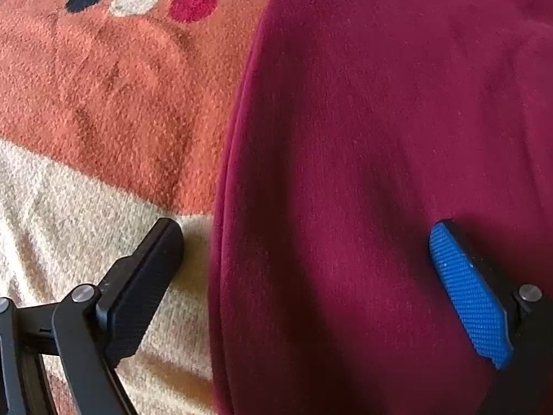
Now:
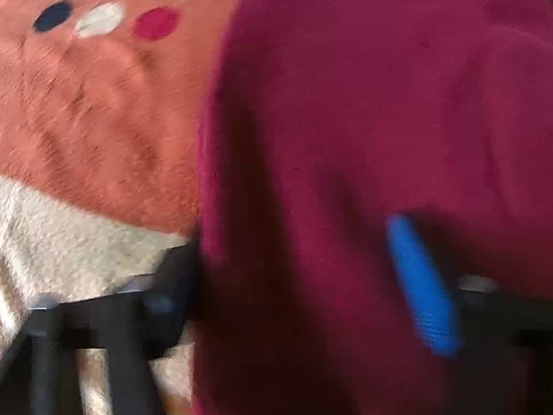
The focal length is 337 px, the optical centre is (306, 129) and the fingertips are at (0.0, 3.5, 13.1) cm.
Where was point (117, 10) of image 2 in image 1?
out of view
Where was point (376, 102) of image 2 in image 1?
[412, 91]
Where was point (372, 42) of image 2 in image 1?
[408, 32]
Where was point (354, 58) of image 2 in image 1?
[390, 46]
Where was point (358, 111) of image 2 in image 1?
[394, 99]
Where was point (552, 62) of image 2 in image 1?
out of view
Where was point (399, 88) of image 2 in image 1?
[434, 78]
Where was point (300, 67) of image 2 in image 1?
[336, 53]
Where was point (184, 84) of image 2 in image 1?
[221, 65]
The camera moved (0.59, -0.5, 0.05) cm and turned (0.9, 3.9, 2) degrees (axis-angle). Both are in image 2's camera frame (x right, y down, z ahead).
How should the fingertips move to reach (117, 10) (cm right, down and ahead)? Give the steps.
Match in image 1: out of view, so can't triangulate
Depth ≈ 17.6 cm
Right of the camera ≈ -11.8 cm
Down from the camera ≈ -7.4 cm
From the fingertips = (right, down, depth) − fingertips = (-11.8, -7.4, 17.6) − (0.0, 3.5, 13.1) = (-11.8, -10.9, 4.5) cm
Would closing now pinch that exact spot? no
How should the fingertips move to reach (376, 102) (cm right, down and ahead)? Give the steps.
Match in image 1: (412, 91)
Lens distortion: too large to triangulate
Depth ≈ 15.2 cm
Right of the camera = (x − centre x) × depth ÷ focal length = (376 − 306) × 15.2 ÷ 337 = 3.2 cm
Down from the camera = (y − centre y) × depth ÷ focal length = (102 − 129) × 15.2 ÷ 337 = -1.2 cm
From the fingertips = (right, down, depth) − fingertips = (3.2, -1.2, 15.2) − (0.0, 3.5, 13.1) = (3.2, -4.7, 2.1) cm
Would closing now pinch that exact spot? no
